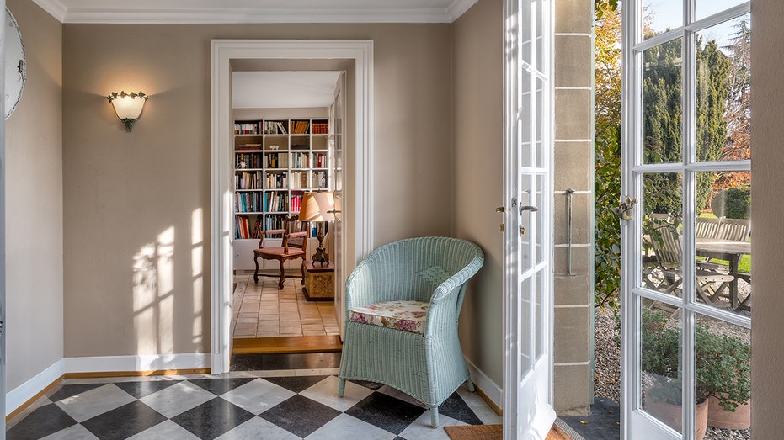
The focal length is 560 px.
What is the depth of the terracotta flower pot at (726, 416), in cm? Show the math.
Endpoints: (708, 413), (750, 413)
Physical size ≈ 11.5 cm
Size in pixels = 750 − 708 = 42 px
Distance from the camera = focal length × physical size ÷ size in pixels = 560 × 11.5 ÷ 42 = 153.3 cm
